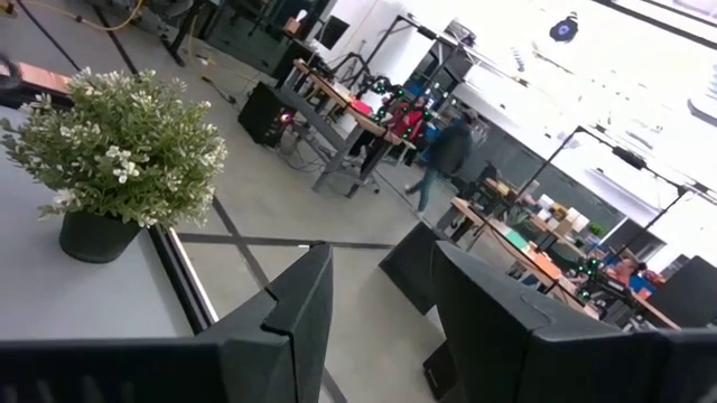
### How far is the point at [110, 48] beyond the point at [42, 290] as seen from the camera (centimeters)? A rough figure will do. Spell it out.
two hundred seventy-six centimetres

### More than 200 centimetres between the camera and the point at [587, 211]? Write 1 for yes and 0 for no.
1

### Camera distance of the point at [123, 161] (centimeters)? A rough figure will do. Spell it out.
thirty-one centimetres

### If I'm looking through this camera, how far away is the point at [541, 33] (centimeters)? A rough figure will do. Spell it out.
four hundred centimetres

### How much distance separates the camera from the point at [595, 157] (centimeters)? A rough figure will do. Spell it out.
three hundred seventy-one centimetres

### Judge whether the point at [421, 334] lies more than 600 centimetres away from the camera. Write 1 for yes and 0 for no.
0

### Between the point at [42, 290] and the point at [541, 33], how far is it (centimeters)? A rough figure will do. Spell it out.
four hundred seventy-five centimetres

